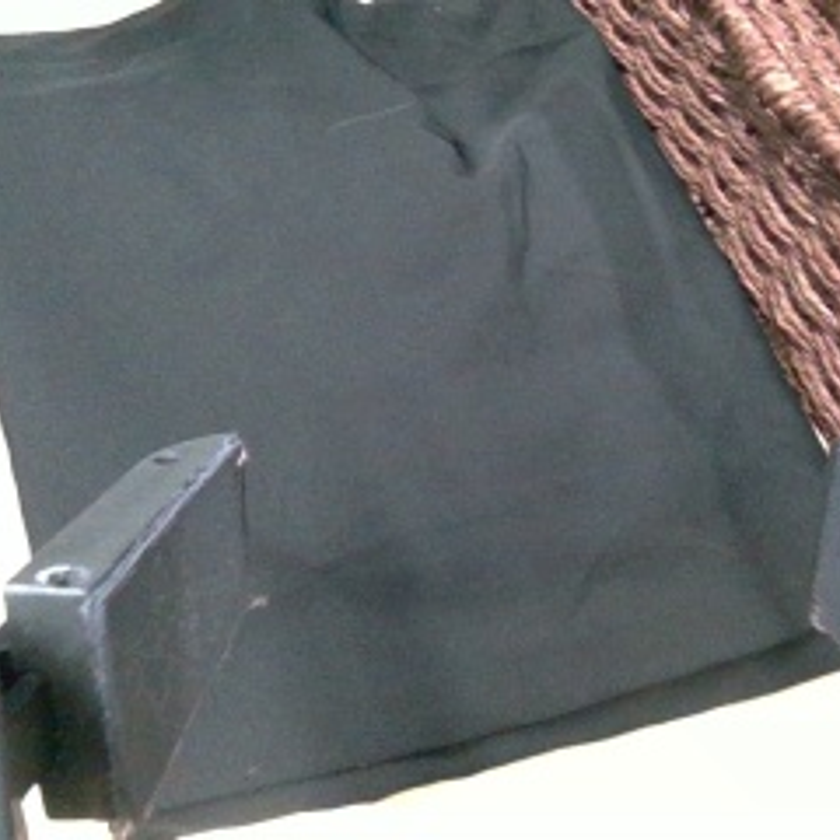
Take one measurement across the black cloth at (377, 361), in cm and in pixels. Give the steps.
Real span ~ 20.8 cm
Opposite edges: (17, 460), (726, 266)
Span in the image = sqrt((726 - 17)**2 + (460 - 266)**2) = 735 px
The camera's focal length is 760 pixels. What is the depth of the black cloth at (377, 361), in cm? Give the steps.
Depth = focal length * real span / span in the image = 760 * 20.8 / 735 = 21.5 cm
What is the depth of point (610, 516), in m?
0.19
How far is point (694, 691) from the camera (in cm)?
18.3
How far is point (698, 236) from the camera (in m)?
0.24
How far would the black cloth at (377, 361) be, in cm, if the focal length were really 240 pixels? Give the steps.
Depth = focal length * real span / span in the image = 240 * 20.8 / 735 = 6.8 cm
